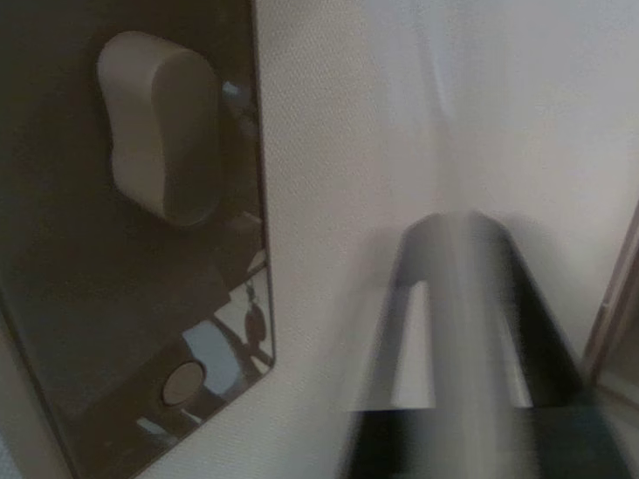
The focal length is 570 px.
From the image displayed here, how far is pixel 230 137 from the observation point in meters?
0.152

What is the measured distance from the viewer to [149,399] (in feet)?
0.542

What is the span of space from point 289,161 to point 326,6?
0.173 ft

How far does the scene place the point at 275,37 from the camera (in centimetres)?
17.7

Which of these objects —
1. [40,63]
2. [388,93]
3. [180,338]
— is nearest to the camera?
[40,63]

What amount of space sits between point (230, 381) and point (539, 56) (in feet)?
0.898

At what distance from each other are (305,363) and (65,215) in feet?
0.495

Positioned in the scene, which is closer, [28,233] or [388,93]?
[28,233]

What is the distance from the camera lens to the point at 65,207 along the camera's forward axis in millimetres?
127

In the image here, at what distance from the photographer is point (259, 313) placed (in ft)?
0.625

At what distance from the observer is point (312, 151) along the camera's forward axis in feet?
0.688

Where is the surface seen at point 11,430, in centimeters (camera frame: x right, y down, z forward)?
(-7.7, 4.8, 15.2)

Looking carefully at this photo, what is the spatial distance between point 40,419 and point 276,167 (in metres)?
0.101

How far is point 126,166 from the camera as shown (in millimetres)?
126

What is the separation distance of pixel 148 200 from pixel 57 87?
0.087ft

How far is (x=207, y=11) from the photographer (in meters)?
0.134

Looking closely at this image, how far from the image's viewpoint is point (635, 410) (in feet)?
3.403

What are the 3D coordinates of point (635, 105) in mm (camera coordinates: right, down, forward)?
(344, -148, 583)

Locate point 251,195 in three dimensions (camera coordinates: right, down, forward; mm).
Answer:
(-19, -12, 167)

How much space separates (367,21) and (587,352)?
97.4 cm

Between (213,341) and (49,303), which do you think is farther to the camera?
(213,341)

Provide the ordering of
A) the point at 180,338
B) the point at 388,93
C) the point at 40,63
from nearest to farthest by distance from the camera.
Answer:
1. the point at 40,63
2. the point at 180,338
3. the point at 388,93

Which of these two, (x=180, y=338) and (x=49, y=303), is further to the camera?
(x=180, y=338)
